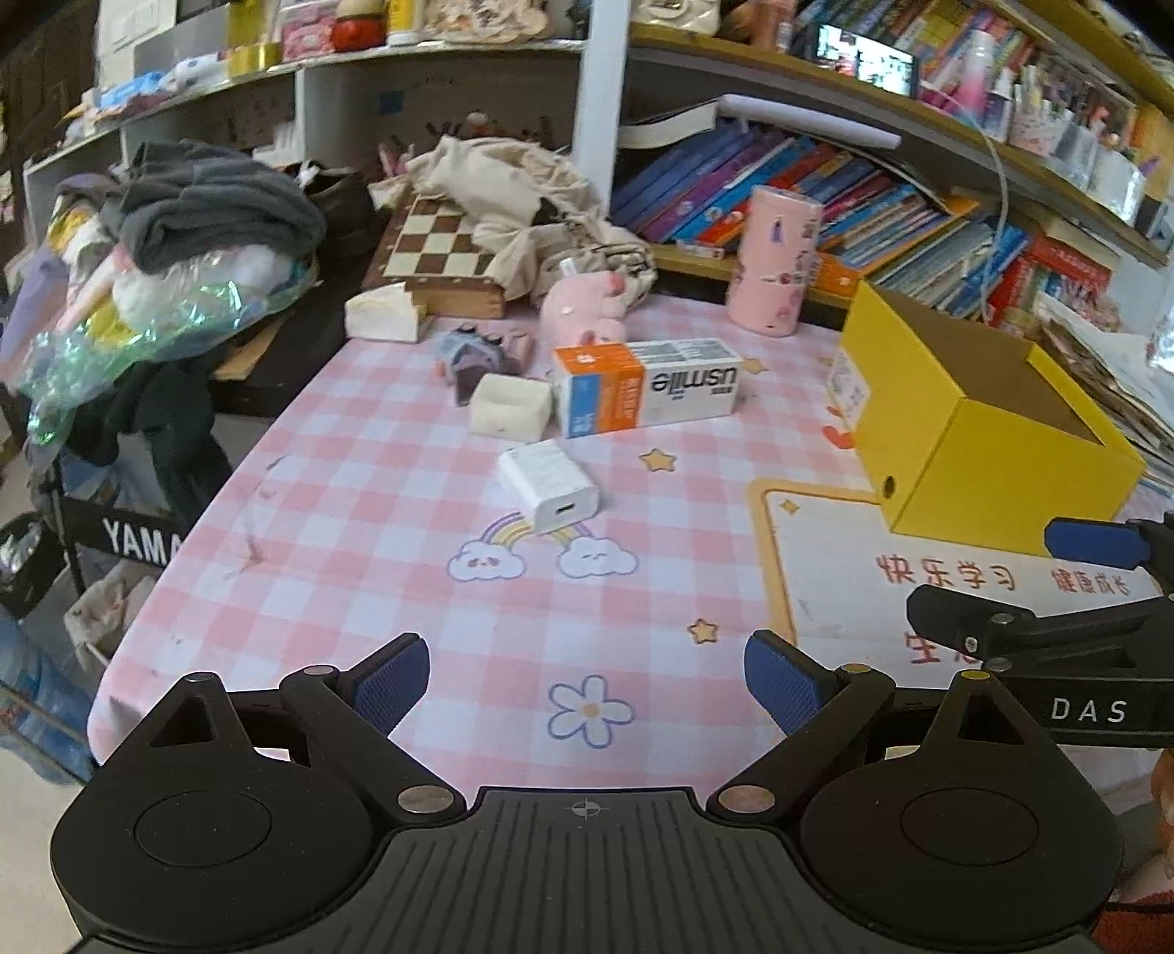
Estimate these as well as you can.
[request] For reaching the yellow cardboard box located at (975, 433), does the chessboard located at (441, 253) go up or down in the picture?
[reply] down
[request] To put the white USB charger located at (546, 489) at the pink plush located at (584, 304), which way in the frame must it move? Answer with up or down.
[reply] up
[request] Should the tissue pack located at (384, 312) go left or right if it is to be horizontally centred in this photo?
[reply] right
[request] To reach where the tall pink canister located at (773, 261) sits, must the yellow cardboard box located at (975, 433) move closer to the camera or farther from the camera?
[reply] farther
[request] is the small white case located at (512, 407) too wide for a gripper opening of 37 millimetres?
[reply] Yes.
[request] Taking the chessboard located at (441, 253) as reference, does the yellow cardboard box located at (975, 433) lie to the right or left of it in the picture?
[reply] right
